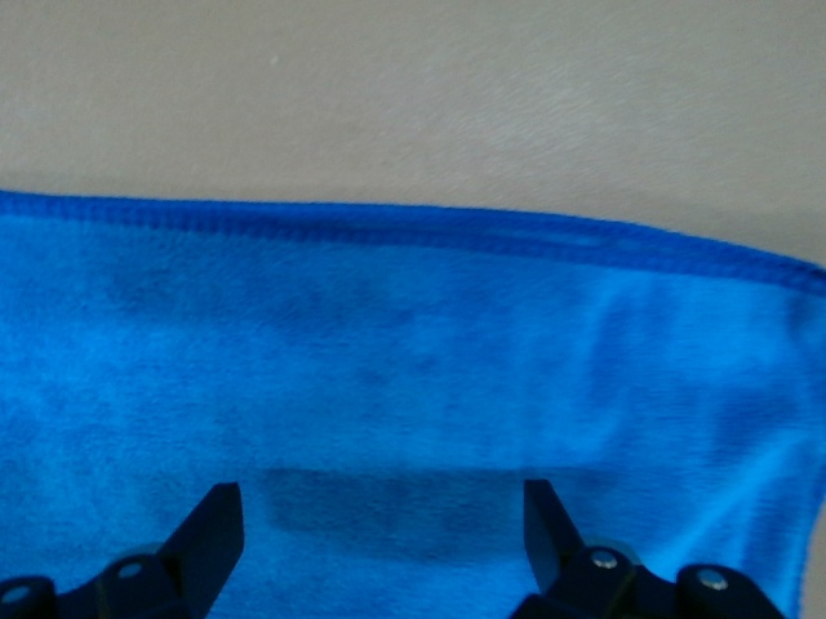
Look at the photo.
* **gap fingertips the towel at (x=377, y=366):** 4.8 centimetres
